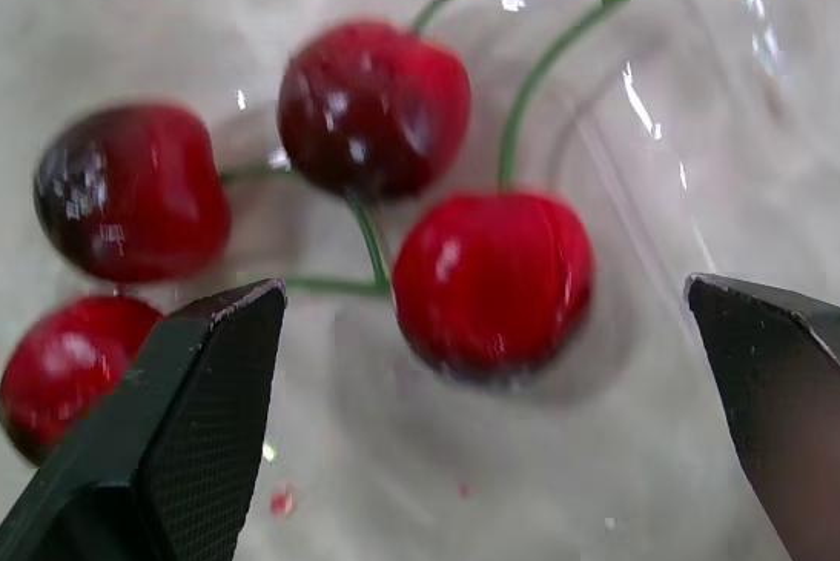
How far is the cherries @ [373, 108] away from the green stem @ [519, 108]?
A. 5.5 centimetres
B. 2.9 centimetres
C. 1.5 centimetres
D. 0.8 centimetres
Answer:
B.
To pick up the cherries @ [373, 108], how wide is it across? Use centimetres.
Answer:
3.1 centimetres
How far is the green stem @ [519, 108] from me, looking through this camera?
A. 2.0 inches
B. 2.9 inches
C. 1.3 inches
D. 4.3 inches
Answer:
D.
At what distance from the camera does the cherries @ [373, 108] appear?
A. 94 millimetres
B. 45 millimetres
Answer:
A.
